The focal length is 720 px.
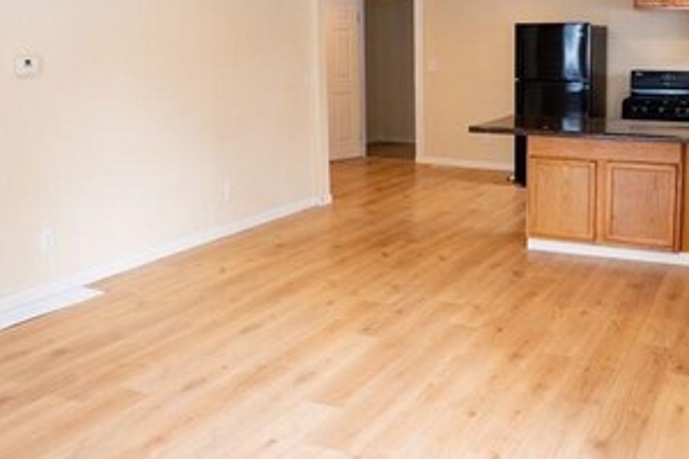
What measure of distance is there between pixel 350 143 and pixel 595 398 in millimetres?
6296

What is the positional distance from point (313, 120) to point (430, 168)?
6.98 ft

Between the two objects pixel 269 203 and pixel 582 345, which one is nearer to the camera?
pixel 582 345

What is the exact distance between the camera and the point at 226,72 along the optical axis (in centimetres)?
539

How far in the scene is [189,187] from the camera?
17.3 ft

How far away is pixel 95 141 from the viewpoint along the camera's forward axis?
455 cm

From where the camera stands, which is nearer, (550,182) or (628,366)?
(628,366)

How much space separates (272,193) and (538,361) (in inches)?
130

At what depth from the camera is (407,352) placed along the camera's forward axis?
3425mm

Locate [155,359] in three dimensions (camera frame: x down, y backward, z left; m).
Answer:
(0.56, -3.52, 0.82)

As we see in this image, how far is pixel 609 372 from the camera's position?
307 cm

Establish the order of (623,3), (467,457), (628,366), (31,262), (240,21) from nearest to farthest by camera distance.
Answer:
(467,457) → (628,366) → (31,262) → (240,21) → (623,3)

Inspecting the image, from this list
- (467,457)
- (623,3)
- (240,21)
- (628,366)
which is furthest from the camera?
(623,3)

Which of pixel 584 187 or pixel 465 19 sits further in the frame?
pixel 465 19

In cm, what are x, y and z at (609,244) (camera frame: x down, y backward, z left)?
(10, -467, -178)

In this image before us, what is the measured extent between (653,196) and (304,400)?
2.71 m

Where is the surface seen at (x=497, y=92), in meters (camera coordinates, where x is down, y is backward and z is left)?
(-1.51, -7.65, -1.69)

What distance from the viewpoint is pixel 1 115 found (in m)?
4.04

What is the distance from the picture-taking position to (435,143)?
824 centimetres

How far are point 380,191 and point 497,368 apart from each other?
394 centimetres

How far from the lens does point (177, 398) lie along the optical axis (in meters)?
3.14

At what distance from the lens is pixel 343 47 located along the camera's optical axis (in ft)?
27.7

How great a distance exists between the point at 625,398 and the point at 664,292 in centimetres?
136
